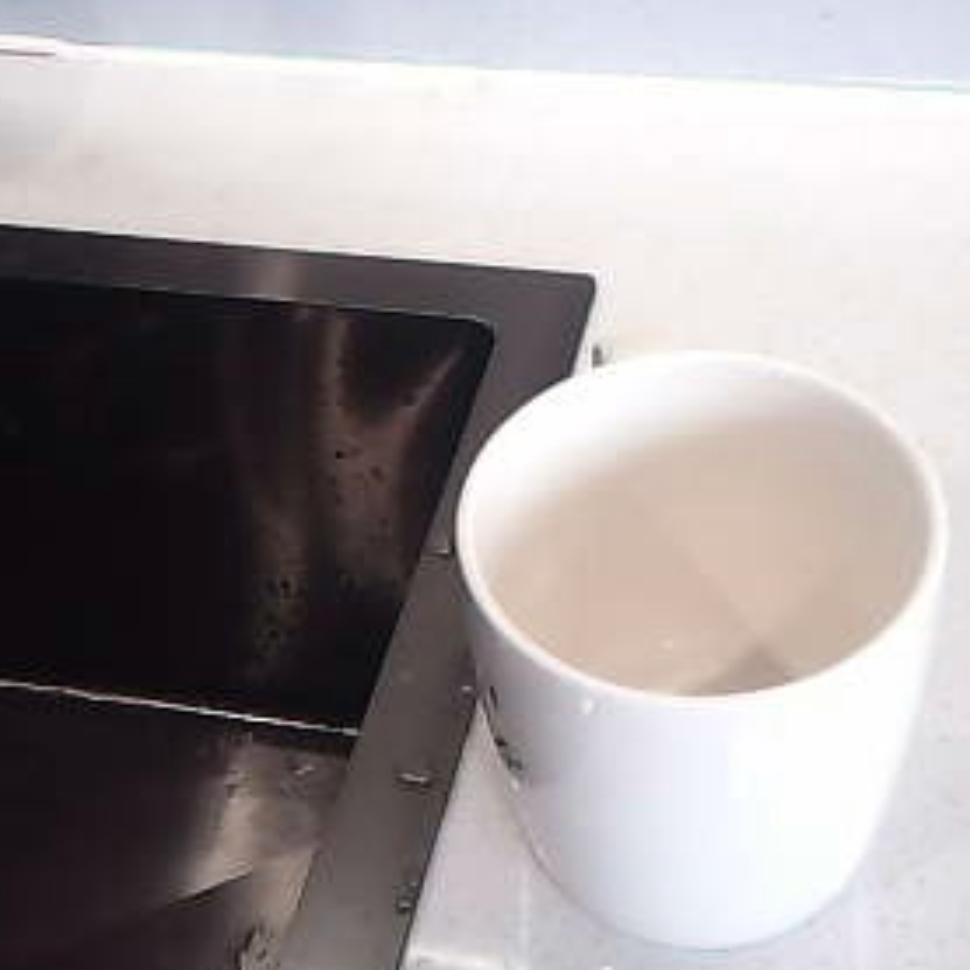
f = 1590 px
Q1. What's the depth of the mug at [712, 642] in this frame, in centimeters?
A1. The mug at [712, 642] has a depth from the camera of 36.0 cm.

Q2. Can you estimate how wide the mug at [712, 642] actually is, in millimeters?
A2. Edge to edge, the mug at [712, 642] spans 80 mm.

